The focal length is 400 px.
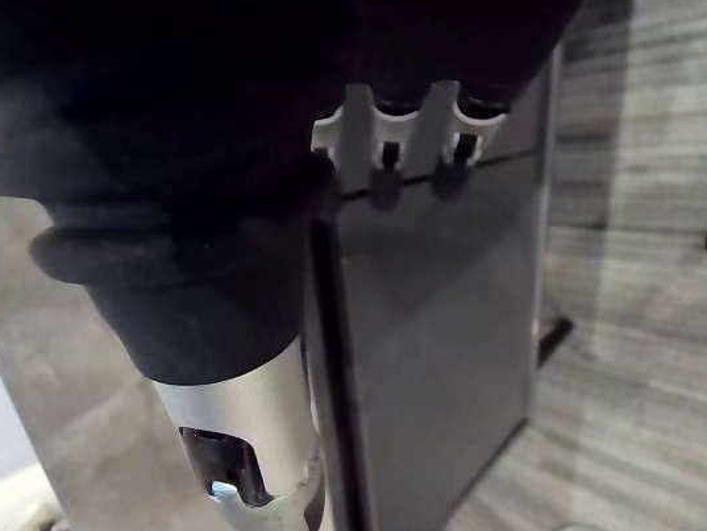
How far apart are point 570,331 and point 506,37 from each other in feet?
2.529

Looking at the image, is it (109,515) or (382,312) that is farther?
(382,312)

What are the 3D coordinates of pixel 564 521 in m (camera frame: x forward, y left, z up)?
(0.870, -0.461, -0.559)

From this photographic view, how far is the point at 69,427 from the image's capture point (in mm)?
188

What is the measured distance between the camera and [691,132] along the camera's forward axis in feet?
1.742

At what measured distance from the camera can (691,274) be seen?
0.578m

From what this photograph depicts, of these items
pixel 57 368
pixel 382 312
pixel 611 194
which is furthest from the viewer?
pixel 611 194

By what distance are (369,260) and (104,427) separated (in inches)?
7.94

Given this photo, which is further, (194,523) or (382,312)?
(382,312)

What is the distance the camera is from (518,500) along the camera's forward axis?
945 mm

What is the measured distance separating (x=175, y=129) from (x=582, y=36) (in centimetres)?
72.1

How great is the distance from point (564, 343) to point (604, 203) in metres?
0.270

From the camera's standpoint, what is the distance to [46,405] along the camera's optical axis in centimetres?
18.1

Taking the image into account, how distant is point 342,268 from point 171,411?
0.759 ft

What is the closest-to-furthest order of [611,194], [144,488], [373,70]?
[373,70] < [144,488] < [611,194]

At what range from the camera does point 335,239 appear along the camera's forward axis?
0.952 ft

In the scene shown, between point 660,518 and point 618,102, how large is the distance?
0.733 meters

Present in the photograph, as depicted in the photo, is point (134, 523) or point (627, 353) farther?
point (627, 353)

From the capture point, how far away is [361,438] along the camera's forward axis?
342mm

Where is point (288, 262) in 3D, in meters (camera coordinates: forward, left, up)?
(0.068, 0.011, 0.000)

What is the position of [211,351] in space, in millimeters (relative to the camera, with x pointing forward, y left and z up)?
(65, 23, -14)

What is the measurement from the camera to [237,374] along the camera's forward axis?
6.8 centimetres

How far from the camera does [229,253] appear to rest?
59 millimetres
